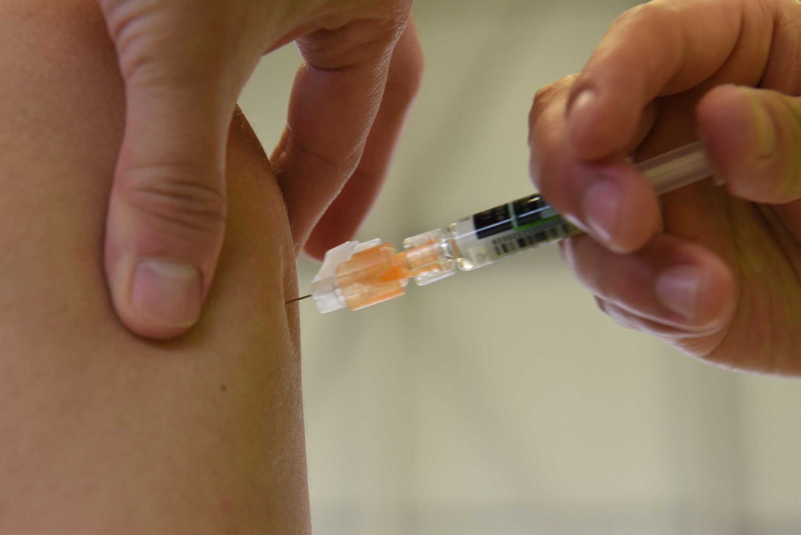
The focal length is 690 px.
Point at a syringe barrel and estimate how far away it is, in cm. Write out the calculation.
Pixel: (545, 221)
Edge pixels: (454, 250), (706, 158)
Apparent size = √((706 − 454)² + (250 − 158)²) = 268 px
True size ≈ 5.2 cm
Distance = focal length × true size / apparent size = 690 × 5.2 / 268 = 13.4 cm
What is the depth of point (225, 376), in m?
0.11
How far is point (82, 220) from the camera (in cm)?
10.3
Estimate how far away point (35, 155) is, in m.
0.10
